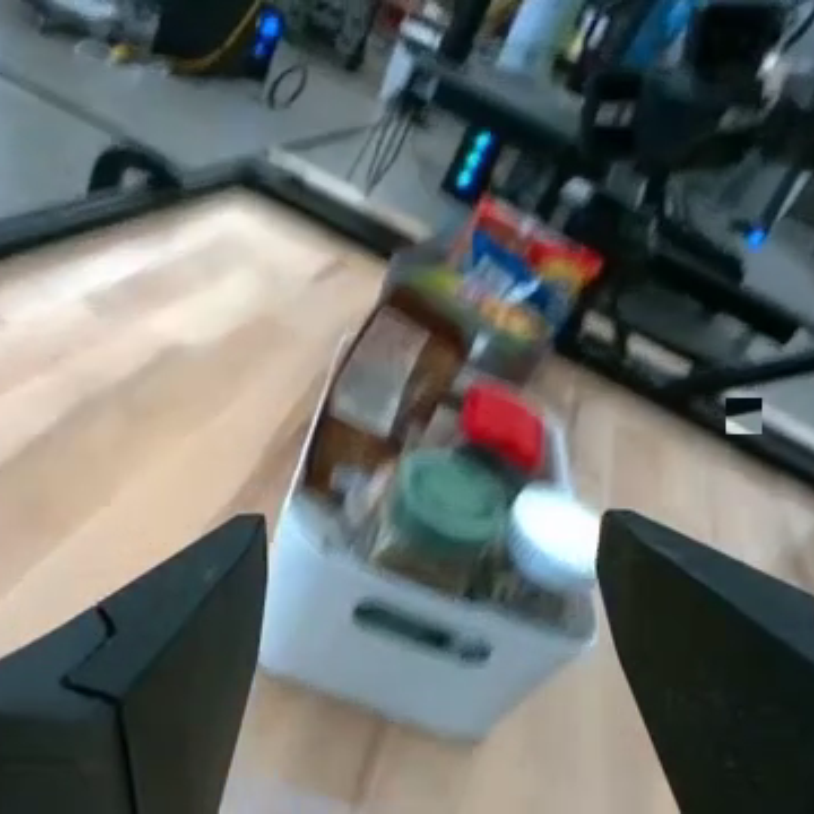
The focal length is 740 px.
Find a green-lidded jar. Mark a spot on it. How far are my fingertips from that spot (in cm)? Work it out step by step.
Where the fingertips would meet: at (438, 542), depth ~ 11.0 cm
Green-lidded jar: at (446, 509), depth ~ 26.5 cm
Forward = object depth - fingertip depth = 26.5 - 11.0 = 15.5 cm
Right of the fingertips ~ 1.7 cm
Down from the fingertips ~ 1.6 cm
Straight-line distance = sqrt(forward**2 + right**2 + down**2) = sqrt(15.5**2 + 1.7**2 + 1.6**2) = 15.7 cm
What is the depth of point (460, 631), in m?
0.275
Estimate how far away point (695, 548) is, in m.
0.091
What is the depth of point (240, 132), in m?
4.093
